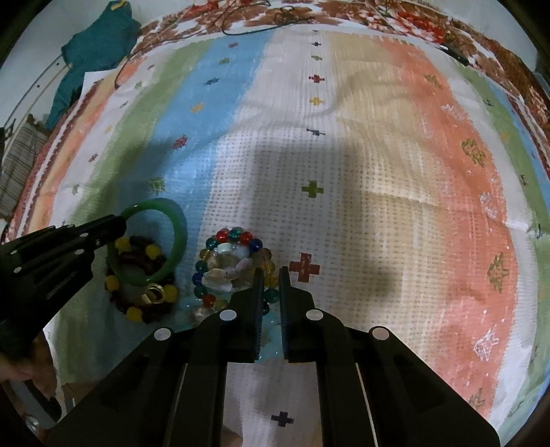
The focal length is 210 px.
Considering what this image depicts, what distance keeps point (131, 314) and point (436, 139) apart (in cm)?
32.4

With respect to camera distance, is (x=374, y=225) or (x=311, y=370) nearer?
(x=311, y=370)

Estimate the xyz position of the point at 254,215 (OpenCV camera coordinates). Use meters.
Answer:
(-0.014, -0.007, 0.156)

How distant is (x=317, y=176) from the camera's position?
0.16m

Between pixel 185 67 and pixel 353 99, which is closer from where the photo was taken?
pixel 353 99

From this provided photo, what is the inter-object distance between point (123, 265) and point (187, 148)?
0.431 feet

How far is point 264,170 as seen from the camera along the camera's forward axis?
16.7 centimetres

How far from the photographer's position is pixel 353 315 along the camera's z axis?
123mm

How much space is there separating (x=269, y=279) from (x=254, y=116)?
6.27 inches

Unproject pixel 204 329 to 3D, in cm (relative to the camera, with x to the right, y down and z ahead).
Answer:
(-2.5, 3.8, 6.7)

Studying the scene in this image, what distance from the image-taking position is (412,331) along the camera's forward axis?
0.11 m

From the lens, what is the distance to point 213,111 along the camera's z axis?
209mm

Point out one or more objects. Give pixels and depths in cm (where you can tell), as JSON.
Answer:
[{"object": "striped cloth", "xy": [378, 172], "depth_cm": 15.2}, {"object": "multicoloured bead bracelet", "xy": [220, 247]}]

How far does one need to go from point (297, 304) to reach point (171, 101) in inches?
11.85

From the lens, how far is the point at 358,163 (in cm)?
15.6

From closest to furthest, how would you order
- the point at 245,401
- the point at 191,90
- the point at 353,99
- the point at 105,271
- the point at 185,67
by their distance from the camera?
1. the point at 245,401
2. the point at 105,271
3. the point at 353,99
4. the point at 191,90
5. the point at 185,67

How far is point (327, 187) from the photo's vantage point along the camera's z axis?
154 millimetres

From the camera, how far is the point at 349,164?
0.16 metres
